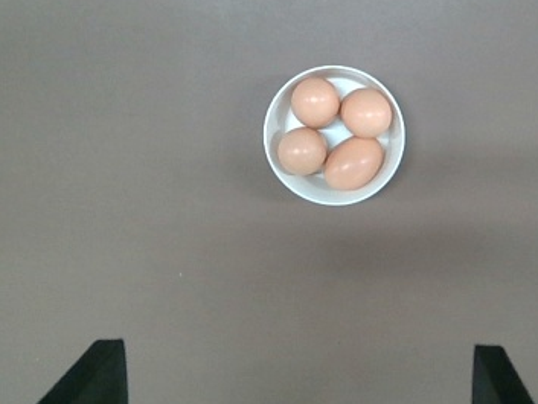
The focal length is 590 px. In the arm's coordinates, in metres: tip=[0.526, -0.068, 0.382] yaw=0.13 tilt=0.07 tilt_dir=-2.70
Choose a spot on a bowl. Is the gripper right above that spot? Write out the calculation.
Bowl: pixel (334, 136)
Spot straight below the gripper: (353, 157)
Error right in the image ≈ -0.017 m
Error up in the image ≈ 0.014 m
Image right, in the arm's axes = (cos(yaw), sin(yaw)) = (cos(0.13), sin(0.13)) = (0.992, 0.130)
Image up, in the arm's axes = (-sin(yaw), cos(yaw)) = (-0.130, 0.992)
Move = error right × image right + error up × image up = -0.017 × (0.992, 0.130) + 0.014 × (-0.130, 0.992) = (-0.019, 0.012) m
New position = tip + move = (0.526, -0.068) + (-0.019, 0.012) = (0.507, -0.056) m
Distance to move = √((-0.019)² + 0.012²) = 0.022 m
Lined up (within 0.02 m)? 0.022 ≥ 0.02, so no
